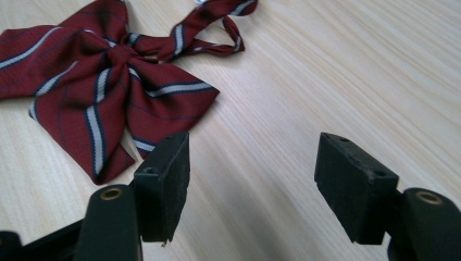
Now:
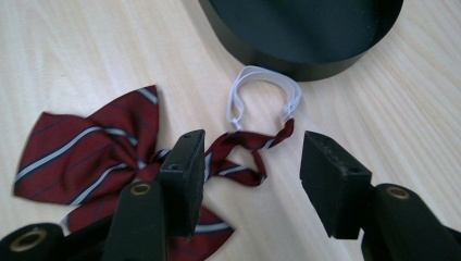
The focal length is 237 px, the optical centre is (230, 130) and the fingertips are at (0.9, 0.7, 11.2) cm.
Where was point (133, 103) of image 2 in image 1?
[98, 6]
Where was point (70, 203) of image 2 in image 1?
[37, 93]
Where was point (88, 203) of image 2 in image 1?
[55, 90]
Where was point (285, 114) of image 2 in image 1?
out of view
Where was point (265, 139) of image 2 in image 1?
[236, 3]
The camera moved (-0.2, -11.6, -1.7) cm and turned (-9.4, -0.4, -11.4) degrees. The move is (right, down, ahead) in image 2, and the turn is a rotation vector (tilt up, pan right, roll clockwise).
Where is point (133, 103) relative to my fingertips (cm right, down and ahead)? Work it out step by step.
In image 1: (98, 6)
Lens distortion: small
Without the rotation = (98, 6) rotated by (9.4, 0.4, 11.4) degrees = (119, -76)
Parallax in y = -76 - 103 = -179 px
Pixels from centre = -76 - 130 = -206 px
Depth = (focal length × move down - pixels from centre × move ahead) / parallax = (237 × (-11.6) - (-206) × (-1.7)) / (-179) = (-2749.2 - 350.2) / (-179) = -3099.4 / (-179) = 17.3 cm
Right of the camera = (x - centre x) × depth / focal length = (133 - 230) × 17.3 / 237 = -7.1 cm
Down from the camera = (y - centre y) × depth / focal length = (103 - 130) × 17.3 / 237 = -2.0 cm
From the fingertips = (right, down, depth) - fingertips = (-7.1, -2.0, 17.3) - (0.9, 0.7, 11.2) = (-8.0, -2.7, 6.1) cm
Between the fingers? no
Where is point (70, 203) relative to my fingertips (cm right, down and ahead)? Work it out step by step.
In image 1: (37, 93)
Lens distortion: small
Without the rotation = (37, 93) rotated by (9.4, 0.4, 11.4) degrees = (45, 12)
Parallax in y = 12 - 203 = -191 px
Pixels from centre = 12 - 130 = -118 px
Depth = (focal length × move down - pixels from centre × move ahead) / parallax = (237 × (-11.6) - (-118) × (-1.7)) / (-191) = (-2749.2 - 200.6) / (-191) = -2949.8 / (-191) = 15.4 cm
Right of the camera = (x - centre x) × depth / focal length = (70 - 230) × 15.4 / 237 = -10.4 cm
Down from the camera = (y - centre y) × depth / focal length = (203 - 130) × 15.4 / 237 = 4.7 cm
From the fingertips = (right, down, depth) - fingertips = (-10.4, 4.7, 15.4) - (0.9, 0.7, 11.2) = (-11.3, 4.0, 4.2) cm
Between the fingers? no
